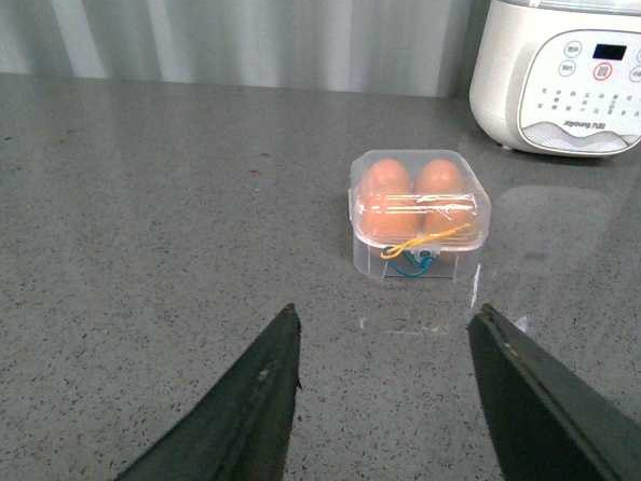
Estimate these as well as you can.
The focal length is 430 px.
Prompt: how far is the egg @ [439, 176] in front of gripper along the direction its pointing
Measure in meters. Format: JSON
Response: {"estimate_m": 0.243}

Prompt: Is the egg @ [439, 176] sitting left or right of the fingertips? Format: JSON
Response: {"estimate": "right"}

